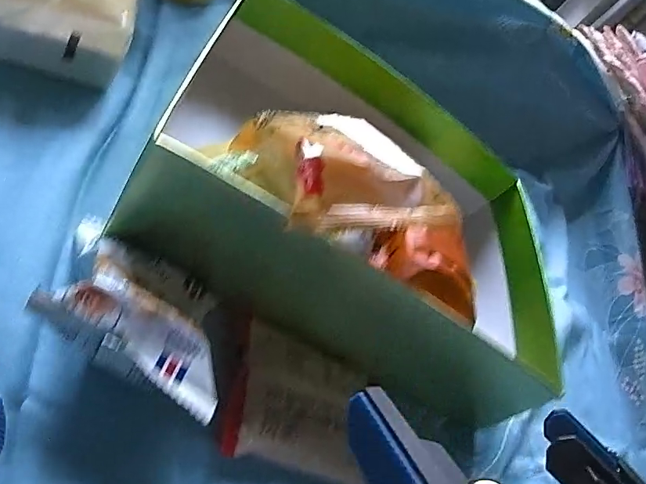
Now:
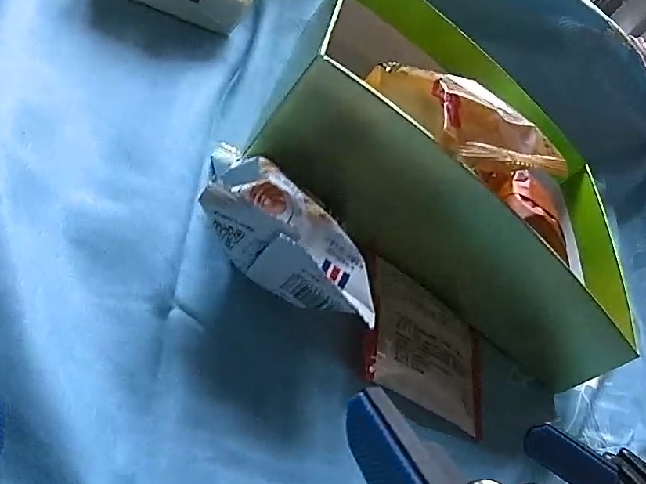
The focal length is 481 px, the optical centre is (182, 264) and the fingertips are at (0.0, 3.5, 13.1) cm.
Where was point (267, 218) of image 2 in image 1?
[92, 323]
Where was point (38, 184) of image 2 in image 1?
out of view
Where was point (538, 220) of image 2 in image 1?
[430, 275]
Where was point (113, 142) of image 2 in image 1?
out of view
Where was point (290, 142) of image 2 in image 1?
[144, 221]
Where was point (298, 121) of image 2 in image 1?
[146, 203]
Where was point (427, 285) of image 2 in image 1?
[313, 343]
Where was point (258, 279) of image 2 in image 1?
[104, 369]
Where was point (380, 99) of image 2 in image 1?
[225, 181]
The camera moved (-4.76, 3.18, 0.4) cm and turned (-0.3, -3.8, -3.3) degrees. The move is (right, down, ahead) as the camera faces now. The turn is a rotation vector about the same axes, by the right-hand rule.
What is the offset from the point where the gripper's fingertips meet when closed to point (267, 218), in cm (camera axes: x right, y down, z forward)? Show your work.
Match in image 1: (92, 323)
Lens distortion: small
Without the rotation = (92, 323) rotated by (0.3, 3.8, 3.3) degrees = (122, 316)
Parallax in x = 122 − 267 = -145 px
Pixels from centre = 122 − 182 = -60 px
Depth = (focal length × move right − pixels from centre × move ahead) ÷ parallax = (481 × (-4.76) − (-60) × 0.4) ÷ (-145) = (-2289.56 − (-24)) ÷ (-145) = -2265.56 ÷ (-145) = 15.6 cm
Right of the camera = (x − centre x) × depth ÷ focal length = (267 − 182) × 15.6 ÷ 481 = 2.8 cm
Down from the camera = (y − centre y) × depth ÷ focal length = (218 − 264) × 15.6 ÷ 481 = -1.5 cm
Offset = (right, down, depth) − fingertips = (2.8, -1.5, 15.6) − (0.0, 3.5, 13.1) = (2.8, -5.0, 2.5) cm
Is that point where the fingertips would close? no
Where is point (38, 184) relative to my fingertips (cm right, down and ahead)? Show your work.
Match in image 1: out of view, so can't triangulate
Depth ≈ 16.2 cm
Right of the camera ≈ -5.0 cm
Down from the camera ≈ -2.8 cm
Offset = (right, down, depth) − fingertips = (-5.0, -2.8, 16.2) − (0.0, 3.5, 13.1) = (-5.0, -6.3, 3.1) cm
Is that point where the fingertips would close? no
